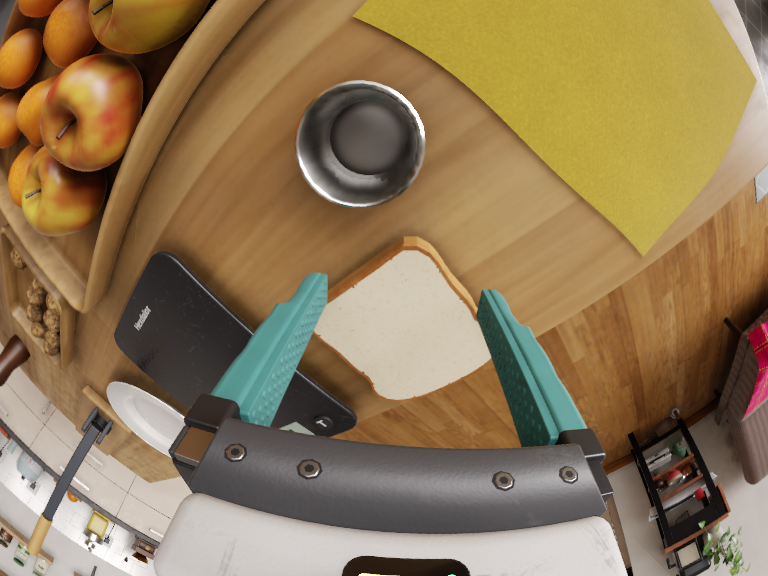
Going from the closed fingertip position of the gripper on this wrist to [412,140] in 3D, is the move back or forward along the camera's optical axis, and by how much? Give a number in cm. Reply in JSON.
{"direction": "back", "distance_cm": 3.1}

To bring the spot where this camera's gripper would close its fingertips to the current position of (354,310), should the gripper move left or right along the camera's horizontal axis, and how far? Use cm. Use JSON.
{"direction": "left", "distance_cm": 2.9}

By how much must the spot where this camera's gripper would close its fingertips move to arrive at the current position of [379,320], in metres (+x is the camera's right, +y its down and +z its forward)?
(-0.013, 0.017, 0.036)

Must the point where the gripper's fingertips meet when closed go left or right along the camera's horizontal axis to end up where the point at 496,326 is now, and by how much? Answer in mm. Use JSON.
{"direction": "right", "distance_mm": 39}

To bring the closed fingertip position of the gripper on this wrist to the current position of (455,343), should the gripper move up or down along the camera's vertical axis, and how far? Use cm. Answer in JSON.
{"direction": "down", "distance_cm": 3.3}

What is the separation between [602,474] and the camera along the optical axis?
0.193 feet

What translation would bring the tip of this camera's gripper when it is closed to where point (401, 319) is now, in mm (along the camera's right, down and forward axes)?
(1, 16, 35)

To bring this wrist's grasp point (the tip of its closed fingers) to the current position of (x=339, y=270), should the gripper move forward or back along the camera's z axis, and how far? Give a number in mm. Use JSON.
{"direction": "forward", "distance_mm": 34}

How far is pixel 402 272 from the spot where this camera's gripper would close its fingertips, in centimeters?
2.1

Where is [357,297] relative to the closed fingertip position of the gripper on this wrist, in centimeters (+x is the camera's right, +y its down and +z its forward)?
(-2.7, 0.2, 2.8)

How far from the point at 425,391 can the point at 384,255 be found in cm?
11.8

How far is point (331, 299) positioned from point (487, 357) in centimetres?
11.6

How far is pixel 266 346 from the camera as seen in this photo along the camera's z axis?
10.1cm

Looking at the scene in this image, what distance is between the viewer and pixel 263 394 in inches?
3.32

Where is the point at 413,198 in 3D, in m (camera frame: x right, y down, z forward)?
(0.017, -0.050, 0.174)

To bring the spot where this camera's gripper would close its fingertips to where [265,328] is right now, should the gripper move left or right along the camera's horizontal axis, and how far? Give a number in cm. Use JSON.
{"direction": "left", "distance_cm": 5.4}

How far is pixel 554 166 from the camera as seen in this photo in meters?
0.154

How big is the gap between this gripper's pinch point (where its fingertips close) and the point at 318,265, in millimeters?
65

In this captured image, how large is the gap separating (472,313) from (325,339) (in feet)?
0.329

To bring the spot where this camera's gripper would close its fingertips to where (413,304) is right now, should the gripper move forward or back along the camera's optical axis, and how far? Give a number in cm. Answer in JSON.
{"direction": "forward", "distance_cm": 2.8}
